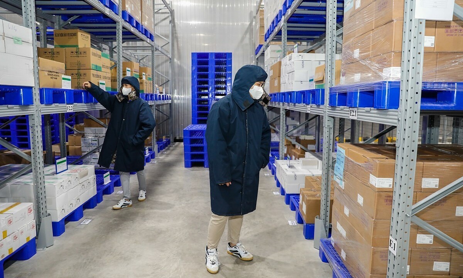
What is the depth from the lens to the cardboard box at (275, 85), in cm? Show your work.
Edge pixels: (275, 77), (275, 92)
Physical span across the line of sight ≈ 33.9 cm
Apparent span = 92 - 77 = 15 px
Focal length ≈ 310 px
Distance from the camera = focal length * physical span / apparent span = 310 * 33.9 / 15 = 700.6 cm
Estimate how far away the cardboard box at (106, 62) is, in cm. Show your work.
Edge pixels: (105, 53), (106, 72)
Physical span across the line of sight ≈ 33.4 cm
Apparent span = sqrt((106 - 105)^2 + (72 - 53)^2) = 19 px
Distance from the camera = focal length * physical span / apparent span = 310 * 33.4 / 19 = 544.9 cm
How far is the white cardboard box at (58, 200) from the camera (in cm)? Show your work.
Edge pixels: (46, 205), (67, 199)
Physical span across the line of sight ≈ 26.6 cm
Apparent span = sqrt((67 - 46)^2 + (205 - 199)^2) = 22 px
Distance from the camera = focal length * physical span / apparent span = 310 * 26.6 / 22 = 374.8 cm
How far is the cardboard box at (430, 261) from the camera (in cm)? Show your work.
Edge pixels: (409, 262), (450, 262)
Physical span across the line of sight ≈ 29.5 cm
Apparent span = 450 - 409 = 41 px
Distance from the camera = focal length * physical span / apparent span = 310 * 29.5 / 41 = 223.0 cm
